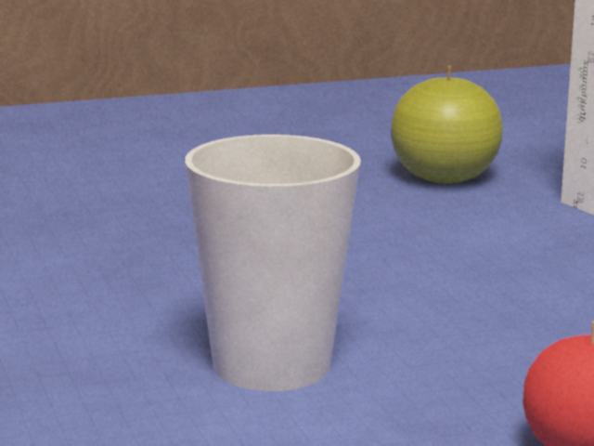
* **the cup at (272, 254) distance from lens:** 75.1 centimetres
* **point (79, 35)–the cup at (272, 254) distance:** 60.5 centimetres
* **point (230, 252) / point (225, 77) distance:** 62.0 centimetres
